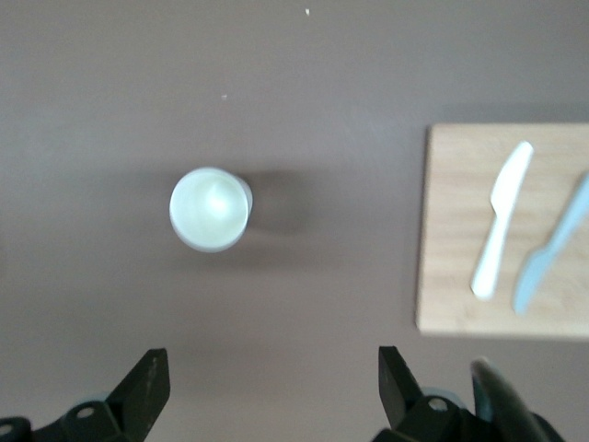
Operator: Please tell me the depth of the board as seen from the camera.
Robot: 39.4 cm
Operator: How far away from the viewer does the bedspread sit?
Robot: No bedspread in this image
